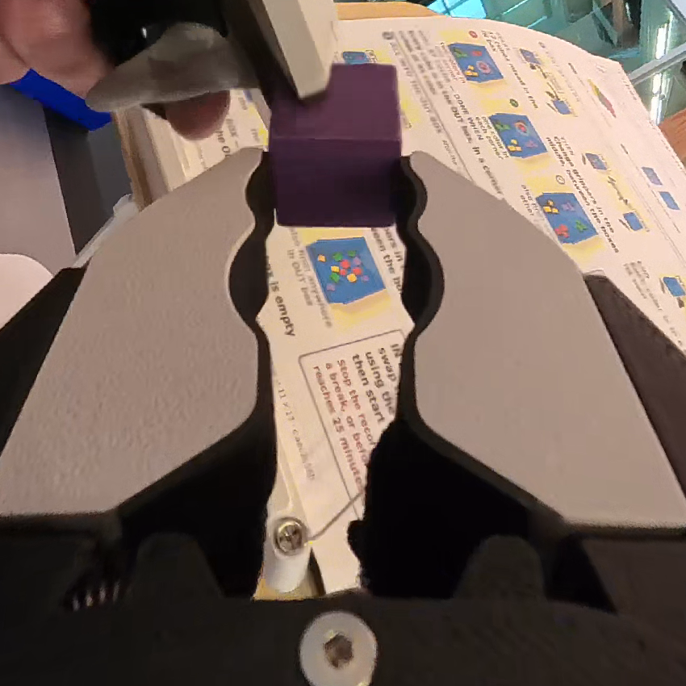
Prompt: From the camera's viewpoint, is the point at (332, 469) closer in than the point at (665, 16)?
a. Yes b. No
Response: a.

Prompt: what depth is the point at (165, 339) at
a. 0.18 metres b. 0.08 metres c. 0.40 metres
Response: b.

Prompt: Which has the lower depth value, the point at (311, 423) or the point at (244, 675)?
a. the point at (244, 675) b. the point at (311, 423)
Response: a.

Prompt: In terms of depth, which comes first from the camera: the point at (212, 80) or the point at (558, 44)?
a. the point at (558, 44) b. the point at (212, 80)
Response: b.

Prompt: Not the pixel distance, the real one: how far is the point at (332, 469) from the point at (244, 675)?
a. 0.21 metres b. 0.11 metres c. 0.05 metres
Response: a.

